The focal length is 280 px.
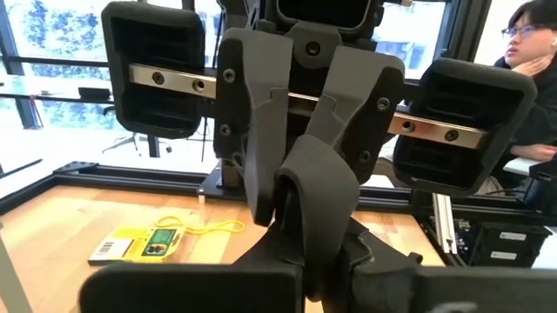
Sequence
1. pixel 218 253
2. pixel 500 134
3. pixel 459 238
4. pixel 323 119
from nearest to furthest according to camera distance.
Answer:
1. pixel 323 119
2. pixel 500 134
3. pixel 218 253
4. pixel 459 238

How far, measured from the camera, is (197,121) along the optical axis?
156mm

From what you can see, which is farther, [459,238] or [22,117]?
[22,117]

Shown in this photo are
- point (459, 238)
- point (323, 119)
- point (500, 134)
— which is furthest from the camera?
point (459, 238)

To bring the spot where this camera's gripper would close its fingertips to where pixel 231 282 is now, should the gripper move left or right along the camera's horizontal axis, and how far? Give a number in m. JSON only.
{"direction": "left", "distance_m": 0.016}

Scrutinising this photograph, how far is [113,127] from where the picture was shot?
3183 mm

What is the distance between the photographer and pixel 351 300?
6.1 centimetres

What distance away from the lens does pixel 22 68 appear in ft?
10.259

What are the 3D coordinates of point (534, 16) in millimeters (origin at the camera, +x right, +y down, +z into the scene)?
(897, -504, 988)

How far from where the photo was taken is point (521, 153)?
1088 mm

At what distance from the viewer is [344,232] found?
0.071 metres

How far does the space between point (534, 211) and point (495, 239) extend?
93mm

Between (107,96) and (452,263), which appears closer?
(452,263)

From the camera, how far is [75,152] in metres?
2.746

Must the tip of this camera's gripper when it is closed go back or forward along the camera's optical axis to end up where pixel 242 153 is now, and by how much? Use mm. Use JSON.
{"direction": "forward", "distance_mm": 25}

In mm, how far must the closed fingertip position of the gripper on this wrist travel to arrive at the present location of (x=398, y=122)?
62

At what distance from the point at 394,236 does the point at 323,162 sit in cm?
45.7

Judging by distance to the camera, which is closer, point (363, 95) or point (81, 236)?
point (363, 95)

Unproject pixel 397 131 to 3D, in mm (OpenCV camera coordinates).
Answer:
(56, -13, 134)

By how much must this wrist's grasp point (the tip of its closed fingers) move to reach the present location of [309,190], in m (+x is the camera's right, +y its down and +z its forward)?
(-0.003, -0.011, -0.041)

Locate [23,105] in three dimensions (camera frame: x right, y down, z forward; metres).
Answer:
(-2.935, -0.612, 3.173)

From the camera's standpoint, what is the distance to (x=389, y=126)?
4.77 inches

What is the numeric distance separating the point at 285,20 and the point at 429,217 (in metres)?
0.500

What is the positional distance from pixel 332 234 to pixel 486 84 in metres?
0.102

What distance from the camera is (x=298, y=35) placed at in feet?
0.423

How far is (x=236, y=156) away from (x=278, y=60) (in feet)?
0.162
